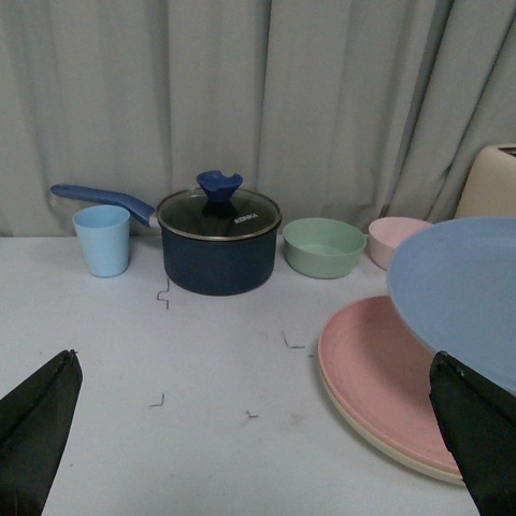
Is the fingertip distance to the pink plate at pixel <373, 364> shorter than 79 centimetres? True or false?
true
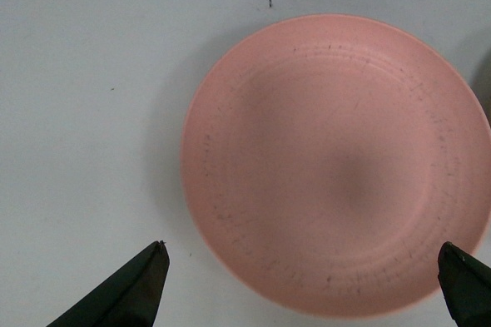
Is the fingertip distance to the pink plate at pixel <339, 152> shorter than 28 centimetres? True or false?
true
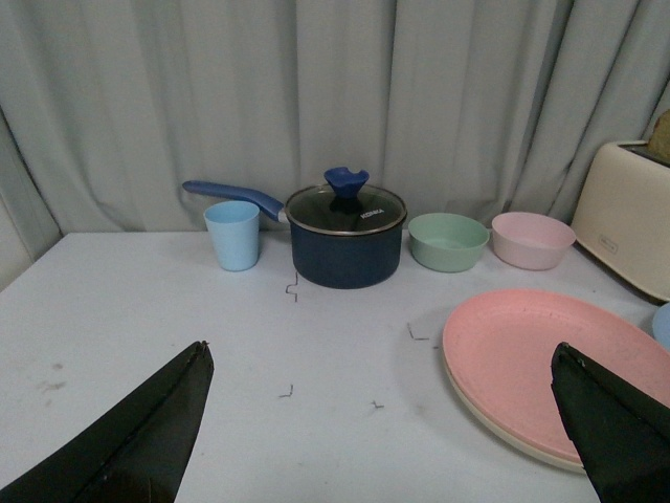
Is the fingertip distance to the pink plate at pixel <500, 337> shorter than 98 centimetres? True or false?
true
